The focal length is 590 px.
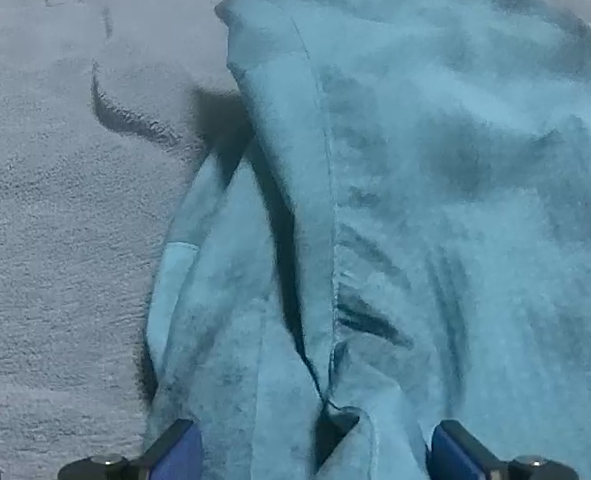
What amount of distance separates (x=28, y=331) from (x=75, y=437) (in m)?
0.053

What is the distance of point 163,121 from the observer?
1.135 ft

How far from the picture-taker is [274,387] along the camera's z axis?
0.540 feet

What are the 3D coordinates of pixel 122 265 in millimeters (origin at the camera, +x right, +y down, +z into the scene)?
(-80, 11, 264)

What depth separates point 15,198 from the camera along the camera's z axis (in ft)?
0.910

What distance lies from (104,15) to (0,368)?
1.457 feet

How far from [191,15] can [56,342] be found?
446 millimetres

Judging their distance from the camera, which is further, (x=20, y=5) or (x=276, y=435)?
(x=20, y=5)

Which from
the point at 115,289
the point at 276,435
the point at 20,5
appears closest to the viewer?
the point at 276,435

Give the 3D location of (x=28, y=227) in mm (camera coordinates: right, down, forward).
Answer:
(-129, -9, 265)

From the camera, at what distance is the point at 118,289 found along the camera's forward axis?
0.253 m

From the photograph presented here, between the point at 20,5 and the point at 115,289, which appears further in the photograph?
the point at 20,5

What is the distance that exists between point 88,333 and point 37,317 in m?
0.023

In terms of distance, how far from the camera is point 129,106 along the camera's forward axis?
0.345 meters

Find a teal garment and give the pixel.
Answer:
(455, 209)

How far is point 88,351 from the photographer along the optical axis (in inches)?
8.81

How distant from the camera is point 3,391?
19.8 cm

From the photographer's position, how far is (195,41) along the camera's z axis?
51.1cm
